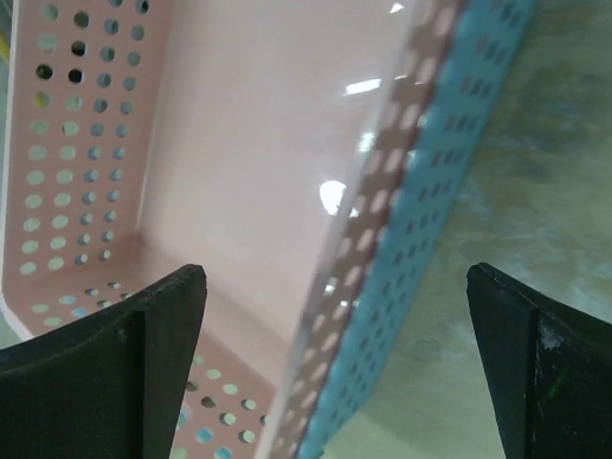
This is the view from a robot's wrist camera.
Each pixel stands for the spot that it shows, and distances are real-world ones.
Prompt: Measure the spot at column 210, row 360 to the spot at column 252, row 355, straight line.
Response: Somewhere around 0.026 meters.

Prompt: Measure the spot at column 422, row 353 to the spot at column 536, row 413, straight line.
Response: Somewhere around 0.163 meters.

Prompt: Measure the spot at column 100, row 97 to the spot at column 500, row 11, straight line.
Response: Somewhere around 0.222 meters.

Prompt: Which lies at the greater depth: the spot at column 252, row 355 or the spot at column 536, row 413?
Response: I'd go with the spot at column 252, row 355.

